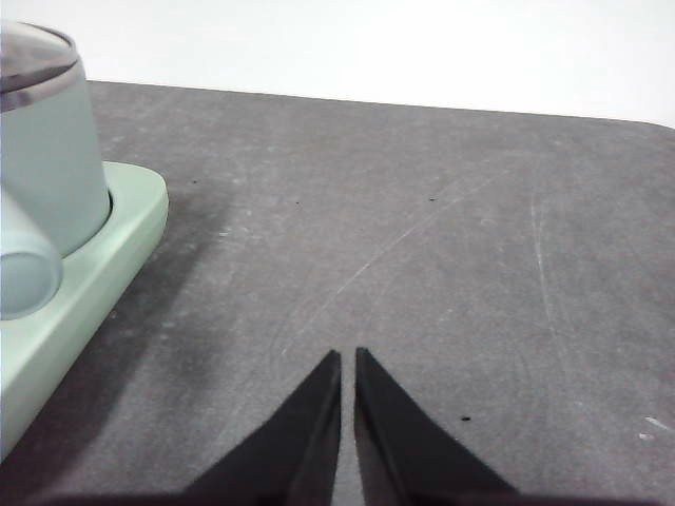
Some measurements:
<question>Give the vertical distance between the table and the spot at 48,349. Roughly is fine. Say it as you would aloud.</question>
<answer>Five centimetres.</answer>
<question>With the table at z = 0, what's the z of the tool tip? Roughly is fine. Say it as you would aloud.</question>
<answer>Eleven centimetres.</answer>
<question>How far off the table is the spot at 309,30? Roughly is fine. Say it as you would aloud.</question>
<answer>Nine centimetres.</answer>
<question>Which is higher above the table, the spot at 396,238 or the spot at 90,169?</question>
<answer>The spot at 90,169.</answer>
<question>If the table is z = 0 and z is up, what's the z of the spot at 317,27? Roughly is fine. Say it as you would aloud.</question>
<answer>Nine centimetres.</answer>
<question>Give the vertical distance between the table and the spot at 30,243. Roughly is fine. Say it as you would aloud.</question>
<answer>Twelve centimetres.</answer>
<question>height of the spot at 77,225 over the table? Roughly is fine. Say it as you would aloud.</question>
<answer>Seven centimetres.</answer>
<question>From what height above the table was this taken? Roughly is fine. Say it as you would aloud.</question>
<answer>Twenty-one centimetres.</answer>
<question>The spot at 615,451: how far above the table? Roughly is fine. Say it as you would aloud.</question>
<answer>Zero centimetres.</answer>
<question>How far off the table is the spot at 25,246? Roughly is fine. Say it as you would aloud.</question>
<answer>Twelve centimetres.</answer>
